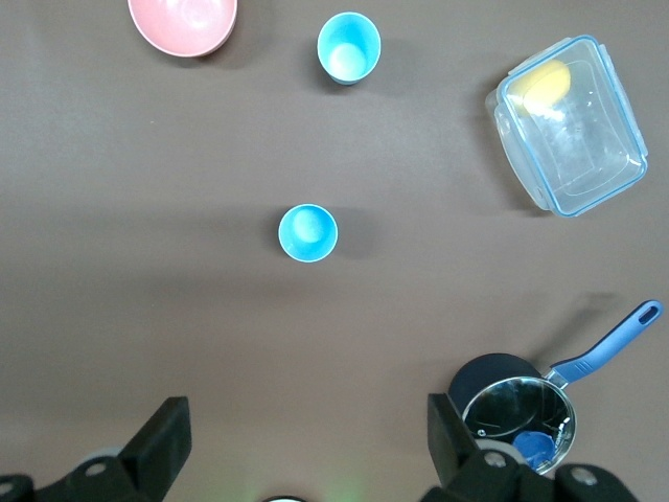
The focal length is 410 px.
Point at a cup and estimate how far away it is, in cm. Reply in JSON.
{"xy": [349, 39], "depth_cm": 53.8}
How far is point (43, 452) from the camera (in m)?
0.691
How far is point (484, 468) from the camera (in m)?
0.101
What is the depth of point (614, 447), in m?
0.686
